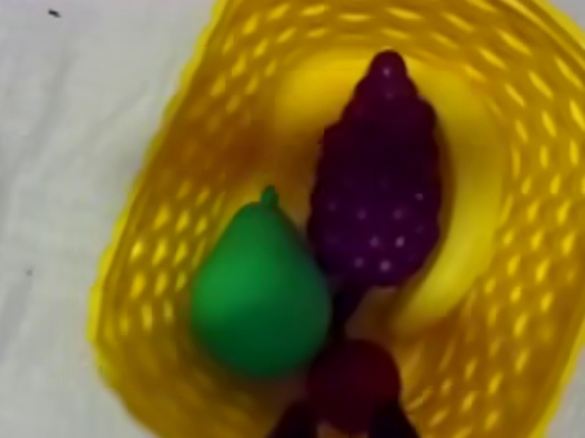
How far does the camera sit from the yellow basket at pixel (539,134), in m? Roughly 0.276 m.
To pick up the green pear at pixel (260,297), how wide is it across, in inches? Roughly 2.4 in.
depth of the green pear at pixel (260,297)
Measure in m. Roughly 0.239 m.
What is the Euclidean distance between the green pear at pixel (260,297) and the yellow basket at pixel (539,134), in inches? Roughly 6.1 in.
